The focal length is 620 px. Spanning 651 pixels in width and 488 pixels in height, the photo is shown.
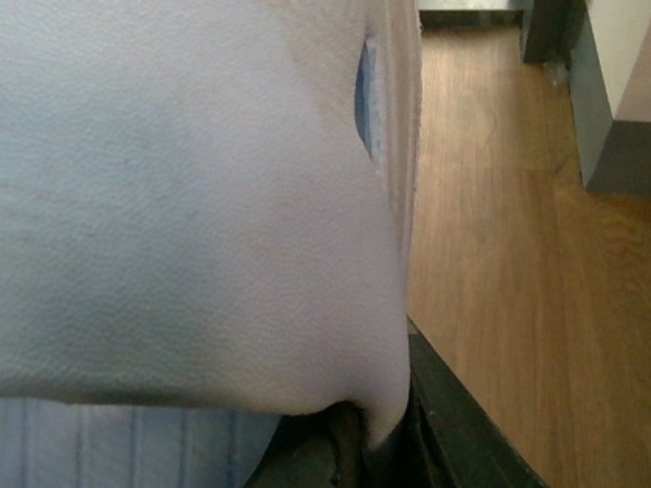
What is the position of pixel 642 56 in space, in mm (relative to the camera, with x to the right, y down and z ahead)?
(298, -176, 578)

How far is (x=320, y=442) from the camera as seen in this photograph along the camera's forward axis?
0.232 ft

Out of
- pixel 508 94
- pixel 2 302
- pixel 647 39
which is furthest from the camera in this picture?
pixel 508 94

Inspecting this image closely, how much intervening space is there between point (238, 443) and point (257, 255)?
47mm

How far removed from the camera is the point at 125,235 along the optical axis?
0.203 ft

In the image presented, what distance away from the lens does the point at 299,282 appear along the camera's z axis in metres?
0.070

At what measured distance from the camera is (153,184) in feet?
0.206

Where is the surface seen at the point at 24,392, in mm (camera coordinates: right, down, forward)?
(-30, 15, 62)

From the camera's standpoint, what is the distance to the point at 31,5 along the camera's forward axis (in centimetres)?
6.2

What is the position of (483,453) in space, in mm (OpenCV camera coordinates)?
(18, 24, 73)

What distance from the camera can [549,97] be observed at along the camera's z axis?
0.833 meters

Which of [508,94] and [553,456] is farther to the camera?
[508,94]

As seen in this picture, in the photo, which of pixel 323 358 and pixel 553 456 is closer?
pixel 323 358

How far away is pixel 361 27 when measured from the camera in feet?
0.275

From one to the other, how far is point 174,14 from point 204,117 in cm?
1.2

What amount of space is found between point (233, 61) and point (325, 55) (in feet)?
0.047

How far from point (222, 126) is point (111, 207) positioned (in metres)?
0.014

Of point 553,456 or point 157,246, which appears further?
point 553,456

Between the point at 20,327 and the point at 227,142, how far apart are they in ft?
0.091

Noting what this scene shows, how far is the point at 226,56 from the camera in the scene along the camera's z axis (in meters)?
0.067

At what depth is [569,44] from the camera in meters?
0.832

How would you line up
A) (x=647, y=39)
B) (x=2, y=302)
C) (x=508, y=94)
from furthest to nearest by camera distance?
(x=508, y=94) → (x=647, y=39) → (x=2, y=302)

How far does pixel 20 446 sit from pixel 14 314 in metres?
0.065
